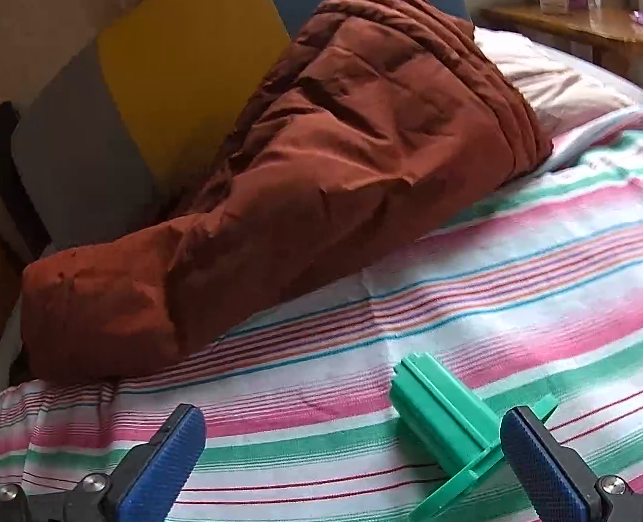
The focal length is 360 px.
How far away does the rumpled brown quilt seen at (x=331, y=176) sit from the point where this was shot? About 21 centimeters.
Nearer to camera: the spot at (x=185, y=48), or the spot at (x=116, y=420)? Should be the spot at (x=116, y=420).
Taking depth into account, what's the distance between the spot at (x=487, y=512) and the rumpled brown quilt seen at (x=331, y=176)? Just about 19 centimeters.
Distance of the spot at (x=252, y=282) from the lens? The depth is 21 centimeters.
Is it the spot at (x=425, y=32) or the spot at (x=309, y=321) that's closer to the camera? The spot at (x=309, y=321) is closer.
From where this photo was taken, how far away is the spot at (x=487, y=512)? The camera is 11 centimeters from the spot at (x=487, y=512).
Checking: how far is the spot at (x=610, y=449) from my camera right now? Around 10 centimeters.
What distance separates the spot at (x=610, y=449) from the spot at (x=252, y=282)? They're about 21 centimeters apart.
